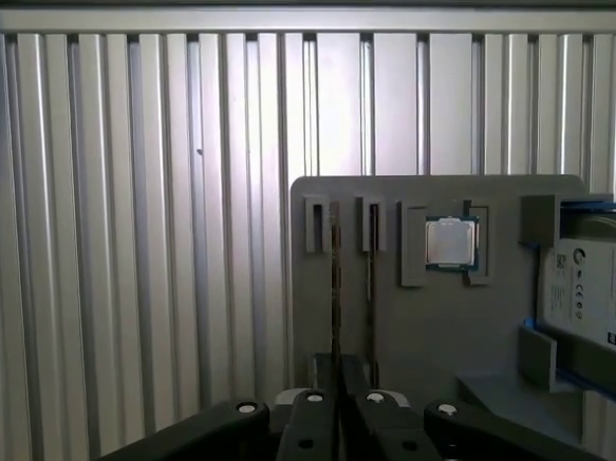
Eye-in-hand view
How far apart, point to point, are the point at (380, 191) and the processor chip at pixel (452, 243), in inches? Digits only.
2.3
Locate the grey parts holder and estimate the distance from the camera (inches).
(496, 349), 11.5 inches
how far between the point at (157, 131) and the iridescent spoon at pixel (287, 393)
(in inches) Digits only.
Not found.
